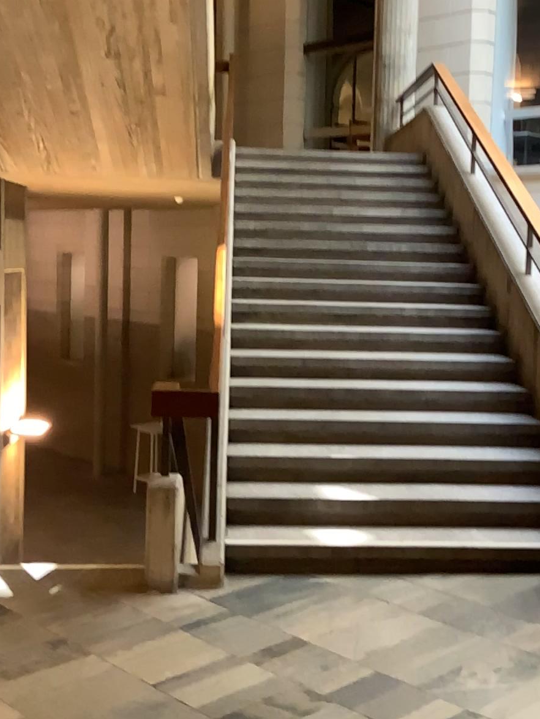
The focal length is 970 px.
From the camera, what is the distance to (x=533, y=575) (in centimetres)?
483

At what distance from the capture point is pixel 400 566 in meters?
4.96

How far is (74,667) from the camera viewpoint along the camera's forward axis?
3773mm

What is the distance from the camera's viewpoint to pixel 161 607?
441cm

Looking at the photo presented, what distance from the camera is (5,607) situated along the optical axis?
14.4 feet

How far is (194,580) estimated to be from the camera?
4.78 metres

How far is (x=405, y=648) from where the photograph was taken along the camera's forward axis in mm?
3971

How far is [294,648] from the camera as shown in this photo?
13.0 ft

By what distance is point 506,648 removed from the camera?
398 cm
